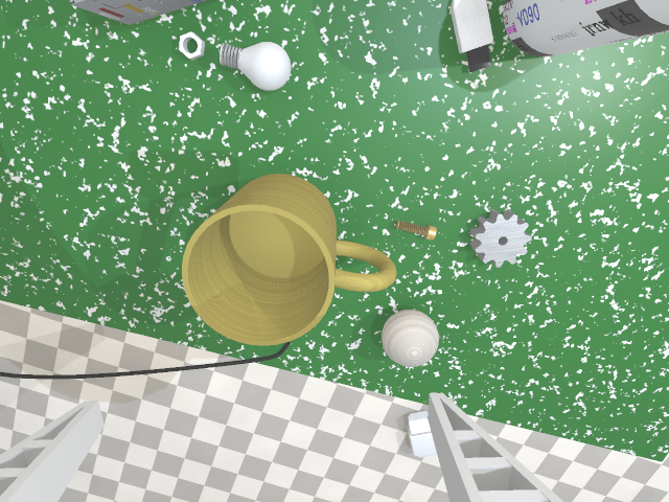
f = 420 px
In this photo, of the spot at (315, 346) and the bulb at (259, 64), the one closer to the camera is the bulb at (259, 64).
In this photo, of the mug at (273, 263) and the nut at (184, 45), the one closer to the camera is the nut.
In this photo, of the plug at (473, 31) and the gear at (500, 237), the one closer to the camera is the plug.
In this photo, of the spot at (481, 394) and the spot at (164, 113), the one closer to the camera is the spot at (164, 113).
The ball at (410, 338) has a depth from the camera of 11 inches.
